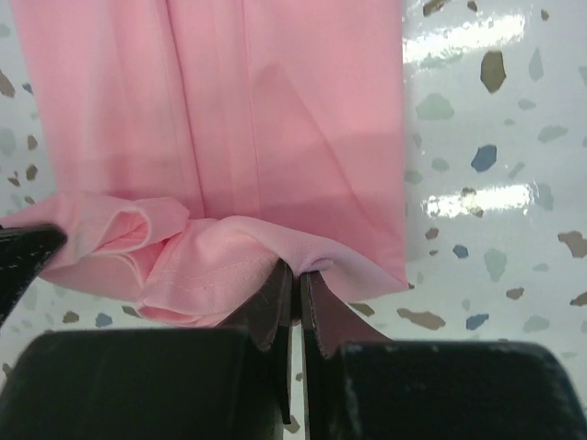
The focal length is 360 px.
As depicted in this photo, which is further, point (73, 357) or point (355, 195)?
point (355, 195)

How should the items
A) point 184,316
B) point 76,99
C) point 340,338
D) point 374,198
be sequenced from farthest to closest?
point 76,99 → point 374,198 → point 184,316 → point 340,338

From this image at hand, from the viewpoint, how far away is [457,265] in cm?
22.0

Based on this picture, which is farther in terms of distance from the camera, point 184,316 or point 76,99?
point 76,99

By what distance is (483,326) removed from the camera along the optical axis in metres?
0.227

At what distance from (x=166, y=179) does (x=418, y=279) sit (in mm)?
176

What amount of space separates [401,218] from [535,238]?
78 mm

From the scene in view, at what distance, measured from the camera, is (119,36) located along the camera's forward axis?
0.744ft

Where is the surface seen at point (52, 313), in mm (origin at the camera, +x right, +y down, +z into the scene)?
(-205, 80, 308)

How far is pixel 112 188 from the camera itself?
0.249 meters

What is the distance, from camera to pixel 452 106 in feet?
0.646

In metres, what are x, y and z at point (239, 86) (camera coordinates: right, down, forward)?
(-0.032, -0.080, 0.216)

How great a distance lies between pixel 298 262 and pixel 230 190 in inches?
4.43

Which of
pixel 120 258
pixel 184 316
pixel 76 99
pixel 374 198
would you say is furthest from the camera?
pixel 76 99

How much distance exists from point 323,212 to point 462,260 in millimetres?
90

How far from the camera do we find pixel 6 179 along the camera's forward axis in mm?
278

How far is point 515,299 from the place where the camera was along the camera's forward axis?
21.8 cm

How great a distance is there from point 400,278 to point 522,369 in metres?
0.200

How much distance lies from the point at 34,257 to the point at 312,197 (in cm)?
15.3

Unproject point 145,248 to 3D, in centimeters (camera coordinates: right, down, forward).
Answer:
(-7.7, 1.5, 18.8)

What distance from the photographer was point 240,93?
217 millimetres

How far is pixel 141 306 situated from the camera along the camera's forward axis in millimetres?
158

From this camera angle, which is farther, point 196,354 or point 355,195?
point 355,195
